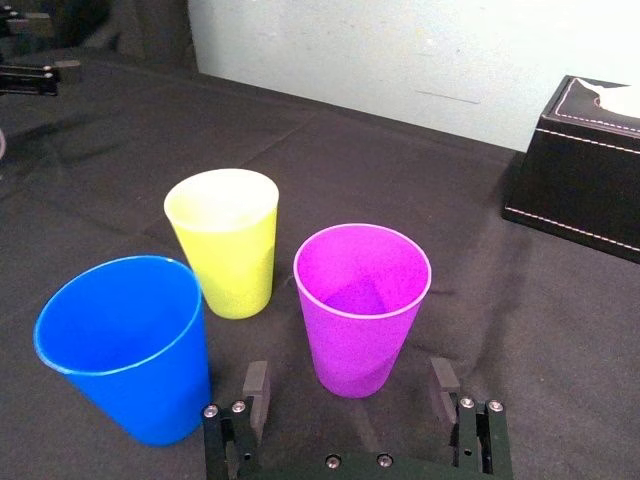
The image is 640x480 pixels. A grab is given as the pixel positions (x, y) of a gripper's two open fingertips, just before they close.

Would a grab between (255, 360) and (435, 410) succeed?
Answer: No

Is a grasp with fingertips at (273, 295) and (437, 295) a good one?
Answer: Yes

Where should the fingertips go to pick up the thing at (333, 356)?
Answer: [[276, 295], [441, 316]]

